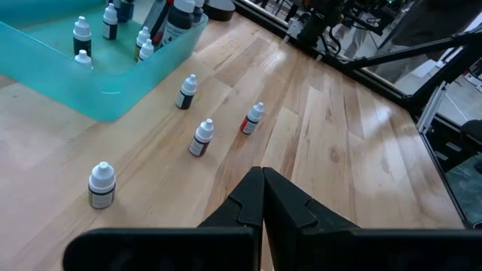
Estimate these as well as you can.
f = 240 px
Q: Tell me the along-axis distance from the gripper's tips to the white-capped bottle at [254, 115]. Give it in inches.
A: It's 8.7 in.
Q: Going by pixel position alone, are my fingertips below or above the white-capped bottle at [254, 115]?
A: The fingertips appear below the white-capped bottle at [254, 115] in the photo.
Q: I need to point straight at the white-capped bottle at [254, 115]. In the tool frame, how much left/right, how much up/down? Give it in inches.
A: Shift 0.2 in right and 1.1 in down.
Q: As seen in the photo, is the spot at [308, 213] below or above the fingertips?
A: The spot at [308, 213] appears below the fingertips in the photo.
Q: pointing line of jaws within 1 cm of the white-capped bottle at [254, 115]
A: nope
